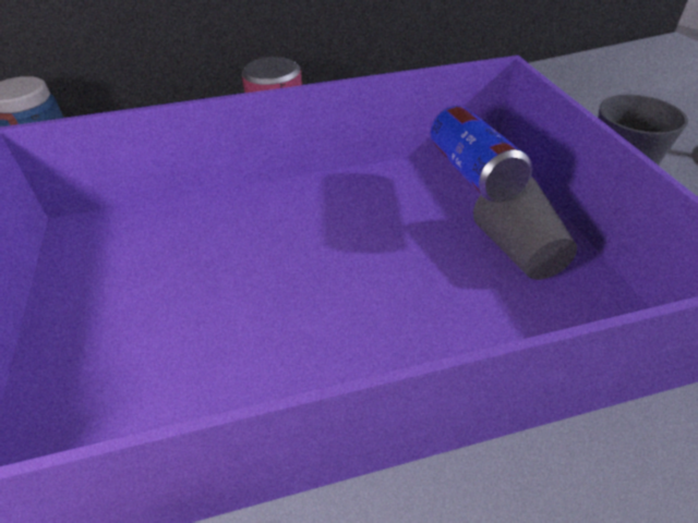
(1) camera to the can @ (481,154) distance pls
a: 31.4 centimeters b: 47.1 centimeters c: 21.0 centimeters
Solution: b: 47.1 centimeters
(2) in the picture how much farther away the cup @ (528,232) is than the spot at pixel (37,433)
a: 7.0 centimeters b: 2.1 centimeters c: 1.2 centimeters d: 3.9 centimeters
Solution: a: 7.0 centimeters
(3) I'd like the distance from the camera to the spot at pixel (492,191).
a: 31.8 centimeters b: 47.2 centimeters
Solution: b: 47.2 centimeters
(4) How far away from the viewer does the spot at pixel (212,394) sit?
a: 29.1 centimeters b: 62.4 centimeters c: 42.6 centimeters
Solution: c: 42.6 centimeters
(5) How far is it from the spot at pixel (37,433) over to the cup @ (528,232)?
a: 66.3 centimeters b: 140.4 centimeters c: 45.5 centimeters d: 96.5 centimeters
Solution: c: 45.5 centimeters
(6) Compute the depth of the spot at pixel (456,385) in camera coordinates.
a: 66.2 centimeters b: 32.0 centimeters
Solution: b: 32.0 centimeters
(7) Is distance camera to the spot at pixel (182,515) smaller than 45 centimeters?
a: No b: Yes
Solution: b: Yes
